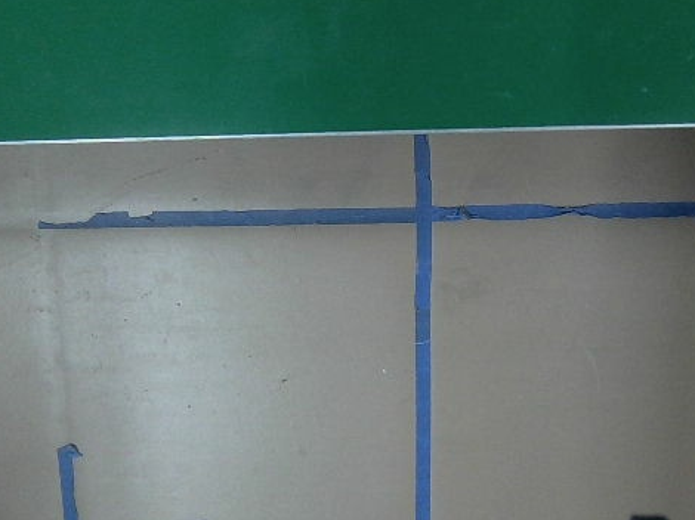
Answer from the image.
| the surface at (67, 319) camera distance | 465 mm. |
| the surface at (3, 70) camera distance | 374 mm. |
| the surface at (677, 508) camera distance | 462 mm. |
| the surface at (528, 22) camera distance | 357 mm. |
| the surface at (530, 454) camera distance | 462 mm. |
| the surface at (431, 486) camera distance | 468 mm. |
